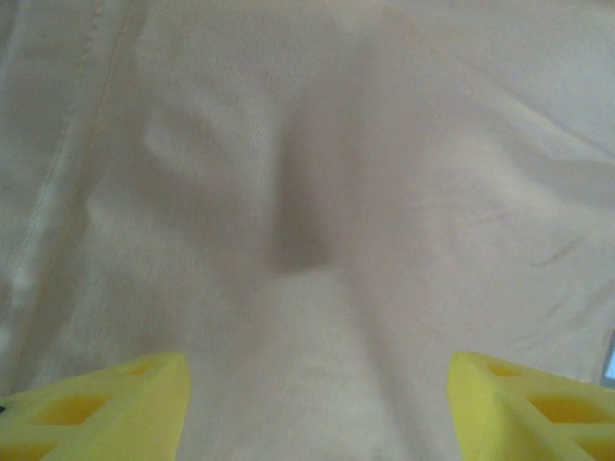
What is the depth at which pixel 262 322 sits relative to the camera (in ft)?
0.382

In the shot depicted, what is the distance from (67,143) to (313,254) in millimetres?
73

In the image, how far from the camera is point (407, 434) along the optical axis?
15.4 centimetres

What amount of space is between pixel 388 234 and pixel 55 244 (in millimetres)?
99

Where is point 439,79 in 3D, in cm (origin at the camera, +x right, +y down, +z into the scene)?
(4.6, -5.4, 13.4)

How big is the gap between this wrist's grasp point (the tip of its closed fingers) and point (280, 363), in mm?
32

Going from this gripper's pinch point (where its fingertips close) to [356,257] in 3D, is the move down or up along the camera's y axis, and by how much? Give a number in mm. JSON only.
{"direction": "up", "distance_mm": 26}

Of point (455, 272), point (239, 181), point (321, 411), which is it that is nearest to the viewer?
point (239, 181)

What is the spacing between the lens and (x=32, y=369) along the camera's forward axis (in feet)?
0.295

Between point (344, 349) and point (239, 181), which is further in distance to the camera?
point (344, 349)

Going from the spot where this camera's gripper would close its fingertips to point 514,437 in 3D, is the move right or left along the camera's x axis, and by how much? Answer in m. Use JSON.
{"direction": "right", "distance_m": 0.033}

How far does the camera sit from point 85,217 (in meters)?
0.091

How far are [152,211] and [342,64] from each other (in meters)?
0.071

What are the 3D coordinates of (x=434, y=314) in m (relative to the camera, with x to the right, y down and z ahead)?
(0.049, 0.033, 0.151)

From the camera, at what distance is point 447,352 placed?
15.7 centimetres

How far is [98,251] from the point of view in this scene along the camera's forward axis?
0.093 m

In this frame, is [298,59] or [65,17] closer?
[65,17]

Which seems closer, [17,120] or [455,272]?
[17,120]

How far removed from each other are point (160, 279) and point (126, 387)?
3.4 centimetres

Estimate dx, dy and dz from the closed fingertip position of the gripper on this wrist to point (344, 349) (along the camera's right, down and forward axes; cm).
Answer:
(1.0, 0.6, 3.9)

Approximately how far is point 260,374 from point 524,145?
0.141 meters

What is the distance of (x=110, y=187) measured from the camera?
0.092m

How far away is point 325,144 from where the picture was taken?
0.117m

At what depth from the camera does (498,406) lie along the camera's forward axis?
2.72 inches

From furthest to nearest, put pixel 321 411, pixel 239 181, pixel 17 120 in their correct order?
1. pixel 321 411
2. pixel 239 181
3. pixel 17 120

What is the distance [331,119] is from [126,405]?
0.300ft

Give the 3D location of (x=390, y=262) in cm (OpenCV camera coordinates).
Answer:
(2.8, 1.1, 13.6)
